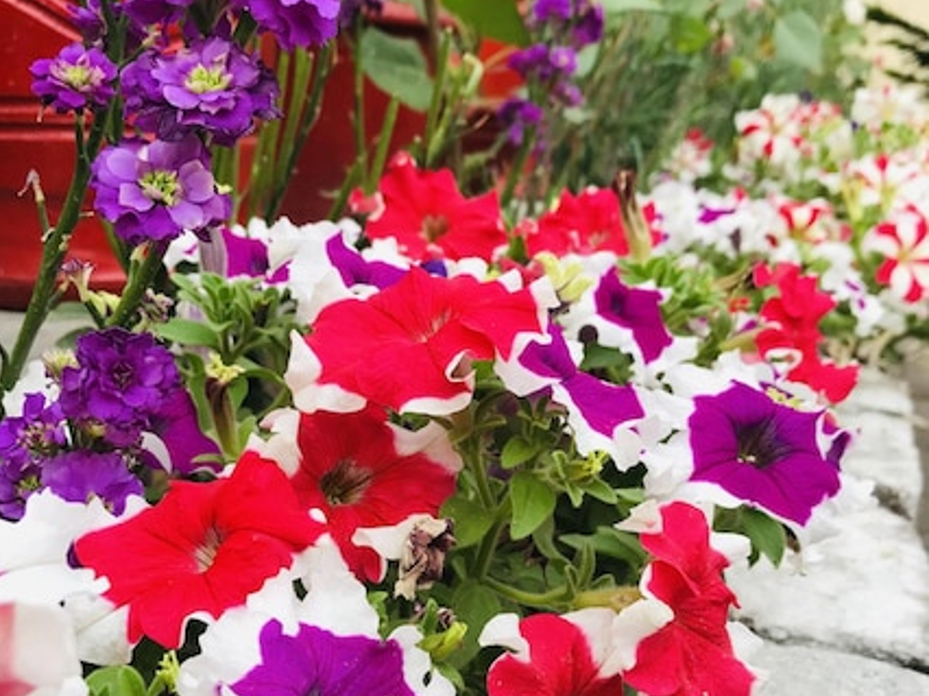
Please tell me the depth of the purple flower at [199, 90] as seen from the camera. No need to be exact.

21 inches

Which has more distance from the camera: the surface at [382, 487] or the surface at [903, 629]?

The surface at [903, 629]

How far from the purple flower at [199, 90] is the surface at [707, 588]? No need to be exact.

8 inches

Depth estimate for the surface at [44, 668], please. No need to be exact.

15 inches

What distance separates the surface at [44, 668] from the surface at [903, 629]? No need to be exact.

19 inches

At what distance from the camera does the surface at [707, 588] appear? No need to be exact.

20 inches

